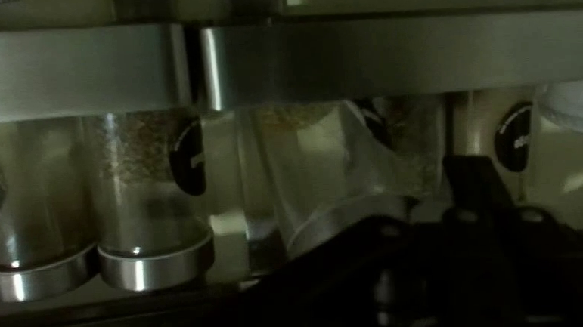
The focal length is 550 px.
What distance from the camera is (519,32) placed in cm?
17.4

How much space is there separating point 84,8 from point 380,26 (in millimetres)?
132

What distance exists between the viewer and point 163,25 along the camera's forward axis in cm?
16.3

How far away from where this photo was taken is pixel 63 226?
224 millimetres

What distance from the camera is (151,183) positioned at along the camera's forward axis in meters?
0.21

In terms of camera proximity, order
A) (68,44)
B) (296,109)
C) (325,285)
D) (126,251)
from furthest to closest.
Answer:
(126,251) → (296,109) → (68,44) → (325,285)

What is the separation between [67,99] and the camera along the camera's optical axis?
0.538ft

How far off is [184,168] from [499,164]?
0.418ft

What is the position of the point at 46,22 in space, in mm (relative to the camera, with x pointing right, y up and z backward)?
(-98, 57, -235)

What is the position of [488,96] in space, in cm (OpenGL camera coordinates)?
(8.0, 2.7, -21.7)

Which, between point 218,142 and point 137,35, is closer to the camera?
point 137,35

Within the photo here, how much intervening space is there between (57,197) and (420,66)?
14.4 cm

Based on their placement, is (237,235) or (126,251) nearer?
(126,251)

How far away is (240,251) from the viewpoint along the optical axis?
0.891 feet

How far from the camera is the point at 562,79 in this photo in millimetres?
180

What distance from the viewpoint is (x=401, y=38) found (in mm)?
169

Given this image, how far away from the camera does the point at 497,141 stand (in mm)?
222

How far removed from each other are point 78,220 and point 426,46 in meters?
0.15

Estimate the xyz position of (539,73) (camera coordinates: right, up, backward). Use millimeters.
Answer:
(84, 30, -178)

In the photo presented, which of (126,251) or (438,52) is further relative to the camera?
(126,251)

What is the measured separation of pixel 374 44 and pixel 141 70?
0.07 metres

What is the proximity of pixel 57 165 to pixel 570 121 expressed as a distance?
0.650 ft

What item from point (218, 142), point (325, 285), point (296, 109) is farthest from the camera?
point (218, 142)
